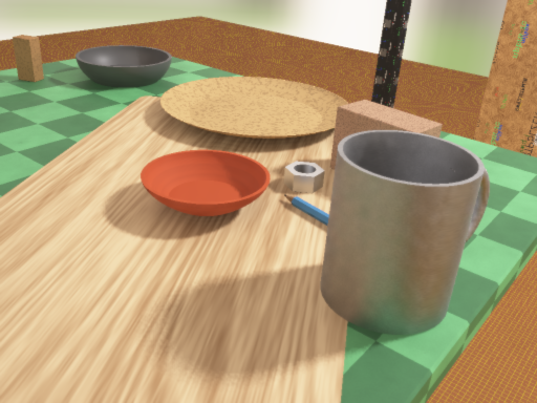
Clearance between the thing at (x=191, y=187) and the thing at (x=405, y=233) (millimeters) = 79
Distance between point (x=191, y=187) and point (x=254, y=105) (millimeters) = 262
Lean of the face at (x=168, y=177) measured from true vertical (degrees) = 50
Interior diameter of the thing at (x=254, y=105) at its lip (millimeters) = 233
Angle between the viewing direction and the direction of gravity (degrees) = 63
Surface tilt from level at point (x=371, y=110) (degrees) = 0
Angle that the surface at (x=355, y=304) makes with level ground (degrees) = 90
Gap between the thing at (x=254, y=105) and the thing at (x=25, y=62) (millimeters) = 203
